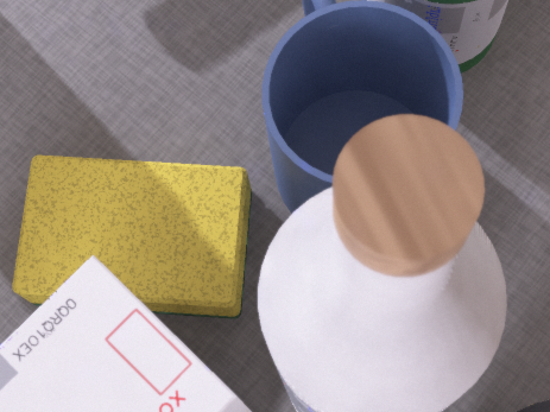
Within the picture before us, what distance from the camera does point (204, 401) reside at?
0.325m

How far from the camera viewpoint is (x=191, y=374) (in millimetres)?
328

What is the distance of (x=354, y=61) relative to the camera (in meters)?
0.491

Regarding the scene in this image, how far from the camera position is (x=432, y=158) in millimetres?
203

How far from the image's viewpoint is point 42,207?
0.486 meters
